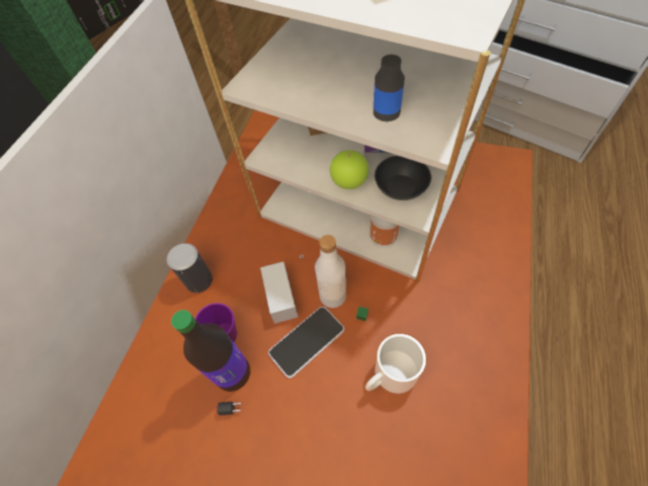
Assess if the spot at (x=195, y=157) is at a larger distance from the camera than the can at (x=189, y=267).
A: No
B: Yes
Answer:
B
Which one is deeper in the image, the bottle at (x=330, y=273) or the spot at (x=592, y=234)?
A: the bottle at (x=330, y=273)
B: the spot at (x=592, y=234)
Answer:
B
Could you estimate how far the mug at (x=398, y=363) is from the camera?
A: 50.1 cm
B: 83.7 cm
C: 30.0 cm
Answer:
B
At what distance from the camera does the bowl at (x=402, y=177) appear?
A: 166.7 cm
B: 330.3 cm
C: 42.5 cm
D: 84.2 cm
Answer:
D
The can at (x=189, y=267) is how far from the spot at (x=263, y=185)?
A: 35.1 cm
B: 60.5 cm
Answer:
A
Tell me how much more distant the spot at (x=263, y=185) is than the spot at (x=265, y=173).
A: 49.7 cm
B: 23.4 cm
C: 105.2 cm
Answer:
B
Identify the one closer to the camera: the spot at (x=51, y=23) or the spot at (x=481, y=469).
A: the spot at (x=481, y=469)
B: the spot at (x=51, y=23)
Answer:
A
